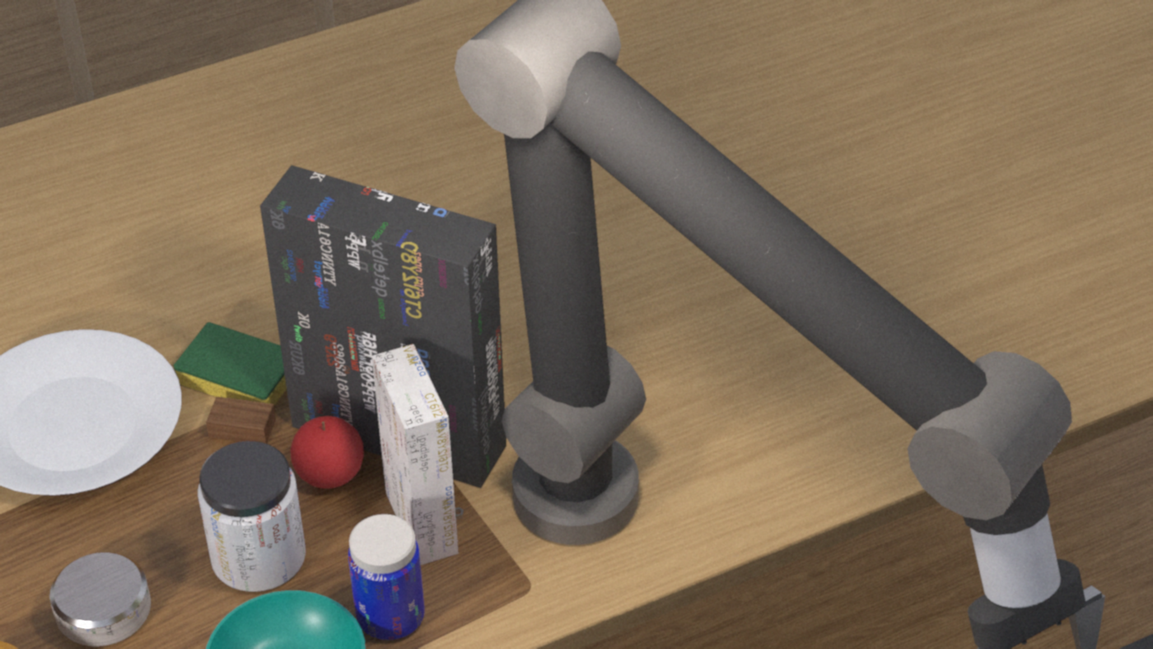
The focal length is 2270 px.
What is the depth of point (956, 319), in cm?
228.1
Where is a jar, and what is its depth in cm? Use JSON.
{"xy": [251, 515], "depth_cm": 197.1}
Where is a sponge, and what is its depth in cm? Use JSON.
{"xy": [232, 366], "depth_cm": 220.8}
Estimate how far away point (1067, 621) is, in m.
2.786
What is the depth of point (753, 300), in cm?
230.2
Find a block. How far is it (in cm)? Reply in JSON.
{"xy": [240, 420], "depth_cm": 216.1}
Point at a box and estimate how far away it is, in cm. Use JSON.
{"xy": [385, 299], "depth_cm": 199.7}
